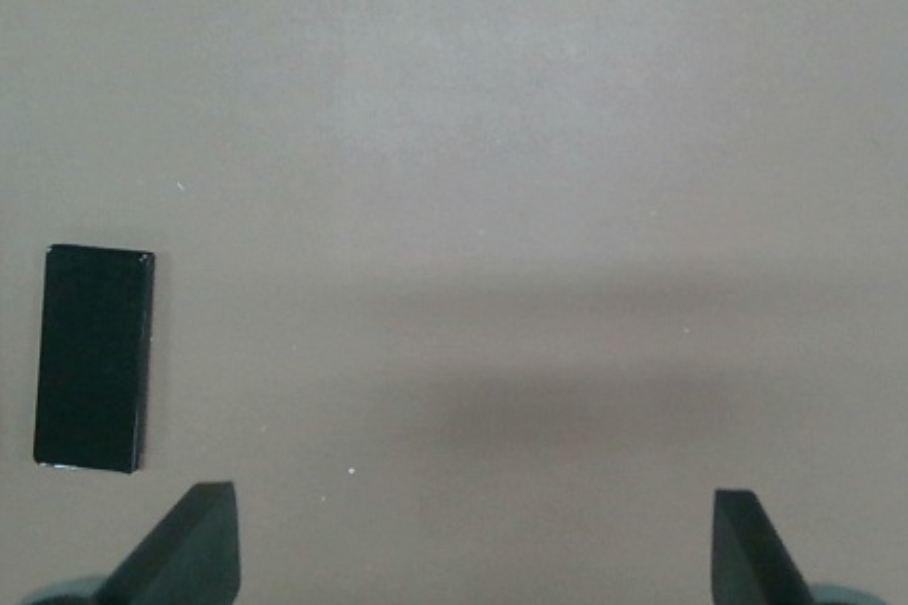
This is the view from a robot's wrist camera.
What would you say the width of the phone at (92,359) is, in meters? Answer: It's about 0.076 meters across.
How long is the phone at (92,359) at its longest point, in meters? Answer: Estimated 0.157 meters.
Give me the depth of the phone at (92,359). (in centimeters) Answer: The camera is 56.1 centimeters from the phone at (92,359).
